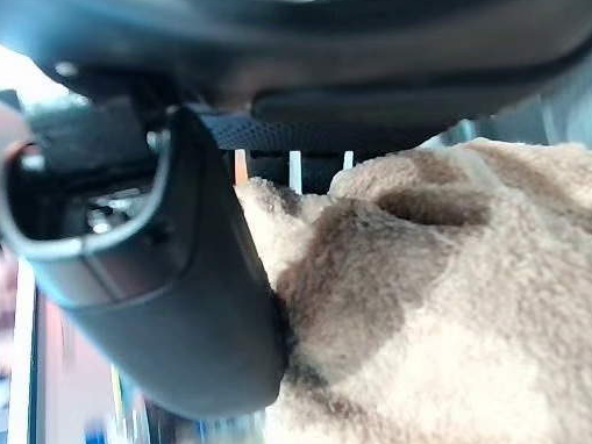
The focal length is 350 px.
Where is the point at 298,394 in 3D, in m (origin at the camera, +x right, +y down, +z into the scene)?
(0.000, 0.039, 0.078)

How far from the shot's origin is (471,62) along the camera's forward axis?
2.04 inches

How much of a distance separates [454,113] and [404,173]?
0.021m

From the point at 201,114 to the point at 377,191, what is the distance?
42 mm

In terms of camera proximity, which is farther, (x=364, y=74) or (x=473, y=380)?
(x=473, y=380)

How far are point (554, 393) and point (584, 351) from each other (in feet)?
0.042

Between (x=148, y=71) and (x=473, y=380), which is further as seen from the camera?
(x=473, y=380)

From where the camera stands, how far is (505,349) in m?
0.081

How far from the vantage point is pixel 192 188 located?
0.206 feet

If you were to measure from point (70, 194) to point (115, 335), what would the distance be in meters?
0.028

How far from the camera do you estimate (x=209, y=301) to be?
71 millimetres

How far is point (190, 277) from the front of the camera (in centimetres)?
6.5

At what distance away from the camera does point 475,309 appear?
3.12 inches

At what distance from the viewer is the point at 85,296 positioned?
6.0 cm

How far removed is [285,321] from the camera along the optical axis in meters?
0.078

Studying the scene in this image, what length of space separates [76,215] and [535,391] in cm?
10.4

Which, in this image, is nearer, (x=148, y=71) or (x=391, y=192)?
(x=148, y=71)

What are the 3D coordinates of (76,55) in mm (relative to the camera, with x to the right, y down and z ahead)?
(-32, -24, 52)

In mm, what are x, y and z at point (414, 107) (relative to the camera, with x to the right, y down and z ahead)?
(20, -20, 61)

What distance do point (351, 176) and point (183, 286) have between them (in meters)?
0.047

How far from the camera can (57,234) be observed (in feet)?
0.199
